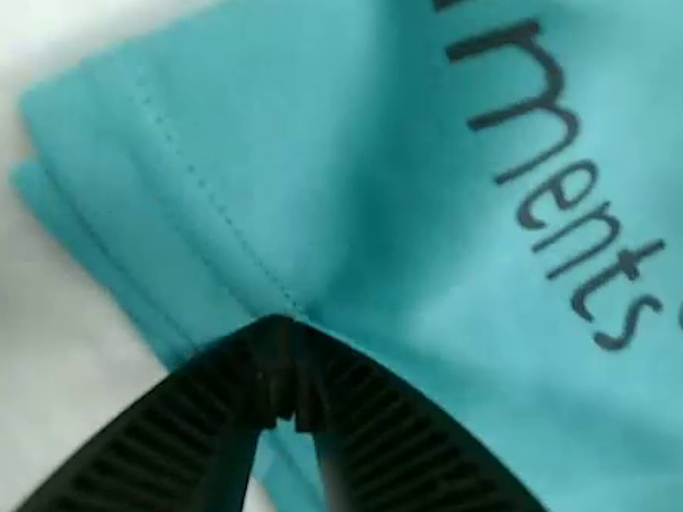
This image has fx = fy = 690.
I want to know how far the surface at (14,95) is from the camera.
Roughly 11.9cm from the viewpoint.
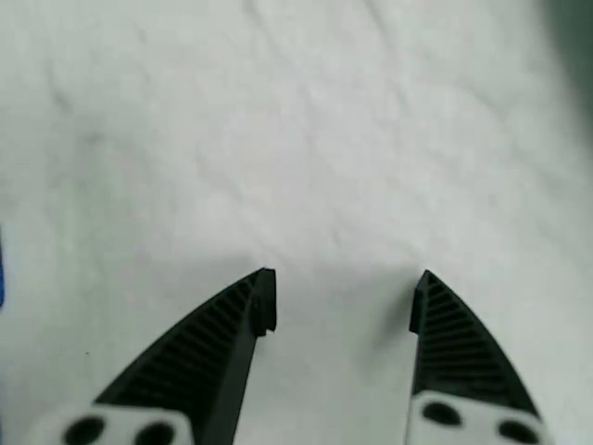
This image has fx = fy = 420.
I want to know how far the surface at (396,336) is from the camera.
Roughly 13.6cm from the viewpoint.
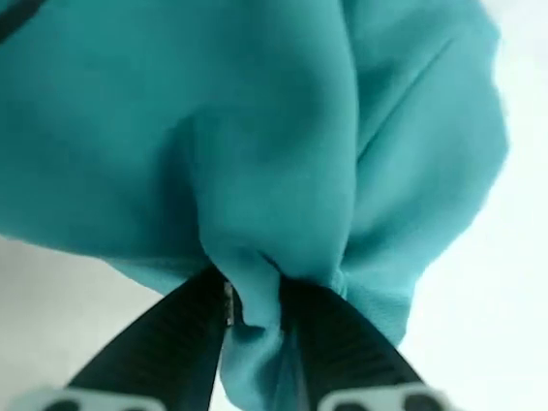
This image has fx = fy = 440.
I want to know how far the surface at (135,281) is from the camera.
Roughly 12.8cm from the viewpoint.
